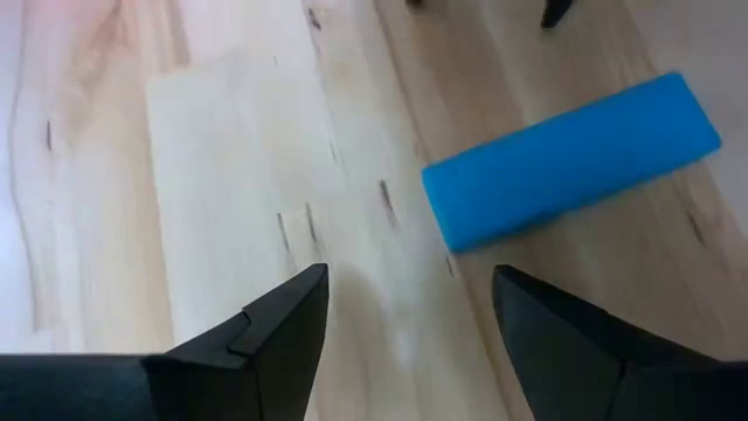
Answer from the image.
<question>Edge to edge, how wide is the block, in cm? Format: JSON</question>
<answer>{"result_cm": 2.7}</answer>
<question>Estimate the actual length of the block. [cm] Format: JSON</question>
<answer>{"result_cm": 7.9}</answer>
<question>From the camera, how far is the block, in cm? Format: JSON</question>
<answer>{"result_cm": 10.7}</answer>
